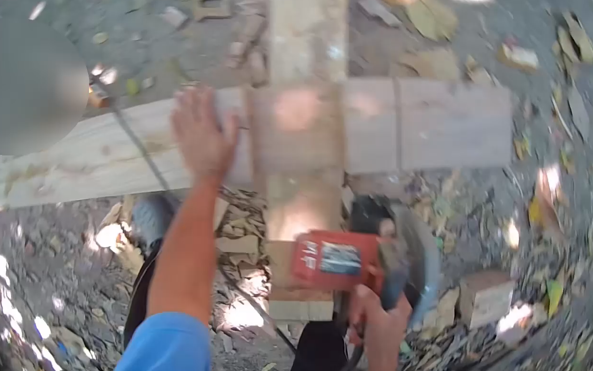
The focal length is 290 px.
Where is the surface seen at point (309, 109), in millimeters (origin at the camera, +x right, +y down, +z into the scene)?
(25, -148, 559)

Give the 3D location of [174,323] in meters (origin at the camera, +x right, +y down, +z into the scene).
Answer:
(-0.113, 0.127, 0.231)

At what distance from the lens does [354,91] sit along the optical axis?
49.7cm

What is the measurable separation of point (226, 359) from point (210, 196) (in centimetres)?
98.4

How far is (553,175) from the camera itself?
0.869 m

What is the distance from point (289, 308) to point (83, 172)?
61.0 centimetres

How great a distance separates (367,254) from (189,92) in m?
0.403

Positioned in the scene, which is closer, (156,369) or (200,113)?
(156,369)

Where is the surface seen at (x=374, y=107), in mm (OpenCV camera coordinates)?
(138, -139, 496)

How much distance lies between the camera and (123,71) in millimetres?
889

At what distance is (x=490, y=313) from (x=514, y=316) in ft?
1.110

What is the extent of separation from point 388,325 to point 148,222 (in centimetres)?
81.4

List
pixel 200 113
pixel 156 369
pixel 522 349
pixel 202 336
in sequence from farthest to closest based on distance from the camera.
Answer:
1. pixel 522 349
2. pixel 200 113
3. pixel 202 336
4. pixel 156 369

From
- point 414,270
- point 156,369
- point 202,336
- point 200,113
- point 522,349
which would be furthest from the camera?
point 522,349

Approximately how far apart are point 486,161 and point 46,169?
980 millimetres

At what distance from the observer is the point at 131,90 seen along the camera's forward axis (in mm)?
906

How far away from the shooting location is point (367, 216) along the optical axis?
53.9 cm

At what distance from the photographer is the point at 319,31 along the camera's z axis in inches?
23.14

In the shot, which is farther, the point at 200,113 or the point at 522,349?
the point at 522,349

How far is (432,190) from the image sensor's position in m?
0.915

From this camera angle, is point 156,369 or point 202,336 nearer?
point 156,369

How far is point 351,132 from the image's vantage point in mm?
511

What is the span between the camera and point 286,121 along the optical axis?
578 millimetres
